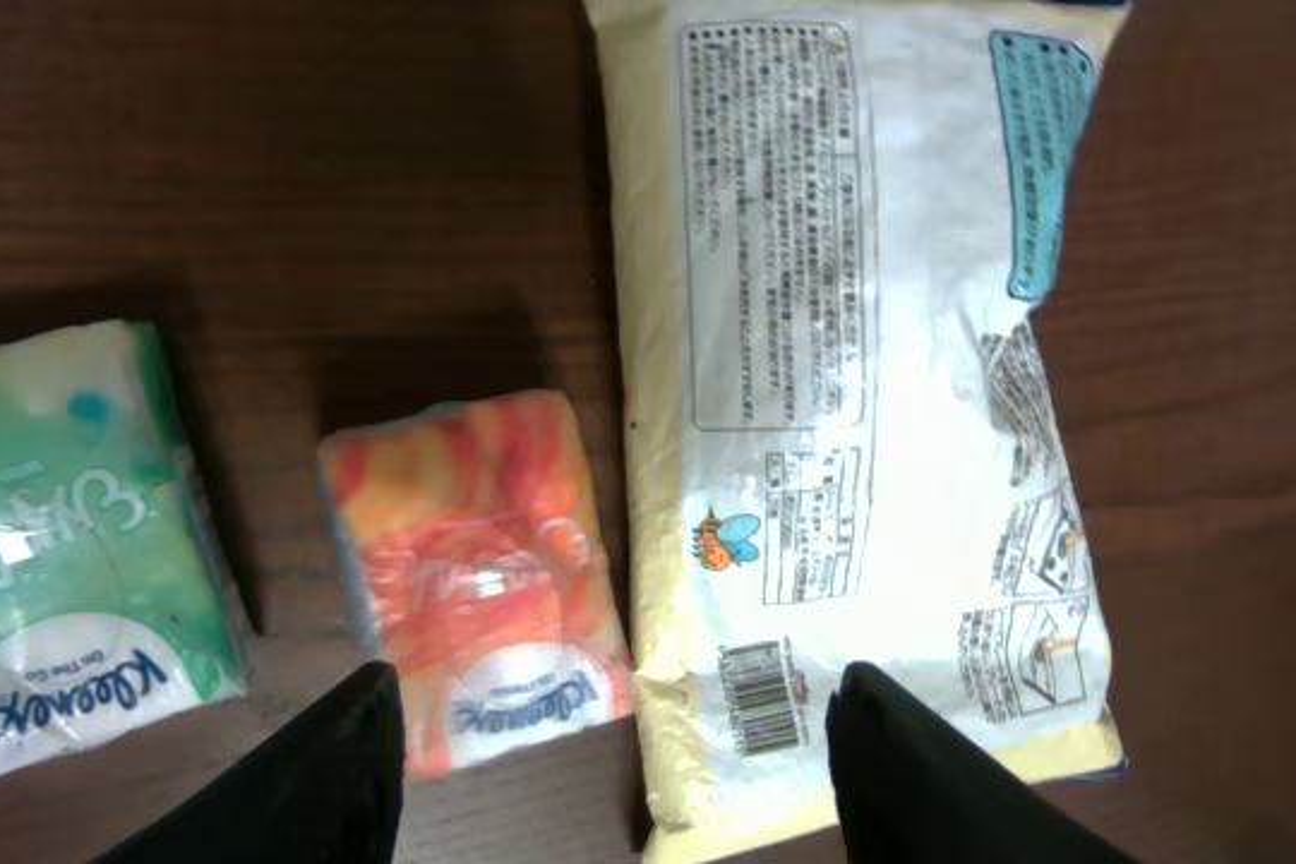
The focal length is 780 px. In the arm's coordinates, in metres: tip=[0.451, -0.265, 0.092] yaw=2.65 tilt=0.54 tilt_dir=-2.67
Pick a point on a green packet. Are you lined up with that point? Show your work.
Green packet: pixel (25, 524)
Where the gripper would land: (502, 597)
Gap right in the picture ~ -0.082 m
Gap up in the picture ~ 0.017 m
Picture right, in the arm's axes = (cos(yaw), sin(yaw)) = (cos(2.65), sin(2.65)) = (-0.882, 0.472)
Picture up, in the arm's axes = (-sin(yaw), cos(yaw)) = (-0.472, -0.882)
Move = gap right * picture right + gap up * picture up = -0.082 * (-0.882, 0.472) + 0.017 * (-0.472, -0.882) = (0.064, -0.054) m
Goal = tip + move = (0.451, -0.265) + (0.064, -0.054) = (0.515, -0.319) m
Length of the move = sqrt(0.064**2 + (-0.054)**2) = 0.084 m
Lined up (within 0.02 m)? 0.084 >= 0.02, so no
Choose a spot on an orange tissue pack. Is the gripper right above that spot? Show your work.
Orange tissue pack: pixel (457, 483)
Where the gripper would land: (502, 597)
Gap right in the picture ~ -0.009 m
Gap up in the picture ~ 0.023 m
Picture right, in the arm's axes = (cos(yaw), sin(yaw)) = (cos(2.65), sin(2.65)) = (-0.882, 0.472)
Picture up, in the arm's axes = (-sin(yaw), cos(yaw)) = (-0.472, -0.882)
Move = gap right * picture right + gap up * picture up = -0.009 * (-0.882, 0.472) + 0.023 * (-0.472, -0.882) = (-0.003, -0.025) m
Goal = tip + move = (0.451, -0.265) + (-0.003, -0.025) = (0.448, -0.290) m
Length of the move = sqrt((-0.003)**2 + (-0.025)**2) = 0.025 m
Lined up (within 0.02 m)? 0.025 >= 0.02, so no
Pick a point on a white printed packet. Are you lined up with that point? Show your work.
White printed packet: pixel (848, 133)
Where the gripper would land: (502, 597)
Gap right in the picture ~ 0.063 m
Gap up in the picture ~ 0.092 m
Picture right, in the arm's axes = (cos(yaw), sin(yaw)) = (cos(2.65), sin(2.65)) = (-0.882, 0.472)
Picture up, in the arm's axes = (-sin(yaw), cos(yaw)) = (-0.472, -0.882)
Move = gap right * picture right + gap up * picture up = 0.063 * (-0.882, 0.472) + 0.092 * (-0.472, -0.882) = (-0.099, -0.051) m
Goal = tip + move = (0.451, -0.265) + (-0.099, -0.051) = (0.352, -0.316) m
Length of the move = sqrt((-0.099)**2 + (-0.051)**2) = 0.111 m
Lined up (within 0.02 m)? 0.111 >= 0.02, so no
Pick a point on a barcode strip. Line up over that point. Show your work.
Barcode strip: pixel (752, 668)
Where the gripper would land: (502, 597)
Gap right in the picture ~ 0.061 m
Gap up in the picture ~ -0.023 m
Picture right, in the arm's axes = (cos(yaw), sin(yaw)) = (cos(2.65), sin(2.65)) = (-0.882, 0.472)
Picture up, in the arm's axes = (-sin(yaw), cos(yaw)) = (-0.472, -0.882)
Move = gap right * picture right + gap up * picture up = 0.061 * (-0.882, 0.472) + (-0.023) * (-0.472, -0.882) = (-0.043, 0.049) m
Goal = tip + move = (0.451, -0.265) + (-0.043, 0.049) = (0.408, -0.216) m
Length of the move = sqrt((-0.043)**2 + 0.049**2) = 0.065 m
Lined up already (within 0.02 m)? 0.065 >= 0.02, so no
